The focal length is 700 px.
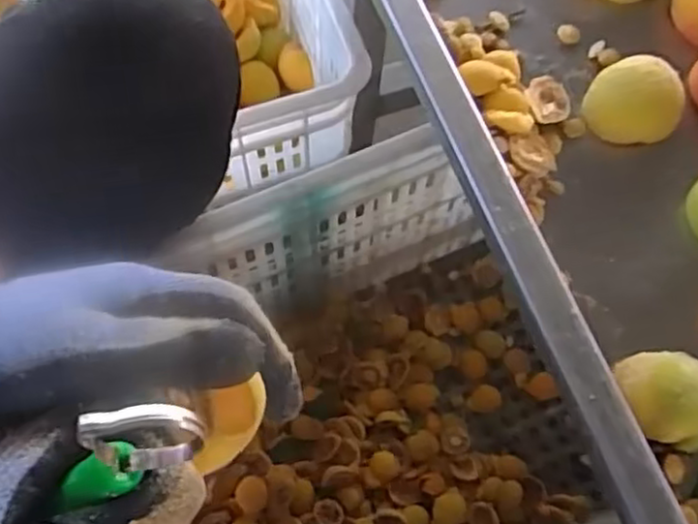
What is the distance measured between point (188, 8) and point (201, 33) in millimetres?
15

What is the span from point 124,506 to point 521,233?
235 millimetres

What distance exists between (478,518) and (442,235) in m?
0.298

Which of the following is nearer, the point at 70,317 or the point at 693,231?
the point at 70,317

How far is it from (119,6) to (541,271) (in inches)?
9.88

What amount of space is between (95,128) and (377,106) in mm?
473

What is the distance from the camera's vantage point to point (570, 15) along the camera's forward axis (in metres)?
0.484

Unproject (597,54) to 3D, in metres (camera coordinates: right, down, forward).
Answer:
(0.154, -0.129, 0.466)

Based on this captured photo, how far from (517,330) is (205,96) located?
52.6 cm

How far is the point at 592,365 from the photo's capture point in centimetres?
33.2

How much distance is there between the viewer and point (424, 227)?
0.746m

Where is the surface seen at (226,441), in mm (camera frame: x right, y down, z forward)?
(-47, 68, 259)

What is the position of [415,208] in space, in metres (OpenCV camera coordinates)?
(0.063, -0.051, 0.698)

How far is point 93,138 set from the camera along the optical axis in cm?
38.0

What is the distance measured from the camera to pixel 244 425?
0.845 ft

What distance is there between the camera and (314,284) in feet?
2.626

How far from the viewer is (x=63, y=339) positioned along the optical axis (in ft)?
0.737

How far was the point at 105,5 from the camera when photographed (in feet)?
1.163

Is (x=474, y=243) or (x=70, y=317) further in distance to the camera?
(x=474, y=243)

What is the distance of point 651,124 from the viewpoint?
432 mm

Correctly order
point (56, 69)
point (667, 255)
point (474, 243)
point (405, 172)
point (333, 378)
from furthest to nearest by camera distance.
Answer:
point (474, 243) → point (333, 378) → point (405, 172) → point (667, 255) → point (56, 69)

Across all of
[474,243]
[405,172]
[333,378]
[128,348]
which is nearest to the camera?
[128,348]

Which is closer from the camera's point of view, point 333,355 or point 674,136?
point 674,136
